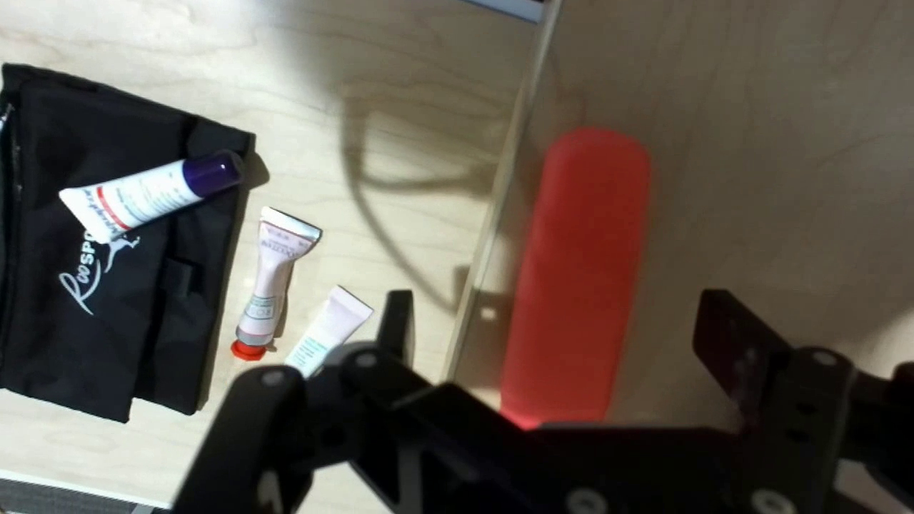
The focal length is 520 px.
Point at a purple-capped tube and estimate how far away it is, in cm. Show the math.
Location: (146, 195)
Opposite edges: (77, 218), (242, 177)
Size in pixels = √((242 − 77)² + (218 − 177)²) = 170 px
Real size ≈ 8.2 cm
Depth = focal length × real size ÷ size in pixels = 520 × 8.2 ÷ 170 = 25.1 cm
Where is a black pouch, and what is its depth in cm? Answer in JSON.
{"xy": [135, 308], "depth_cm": 26.7}
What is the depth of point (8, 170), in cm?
22.8
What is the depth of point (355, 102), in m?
0.244
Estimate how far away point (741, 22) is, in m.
0.164
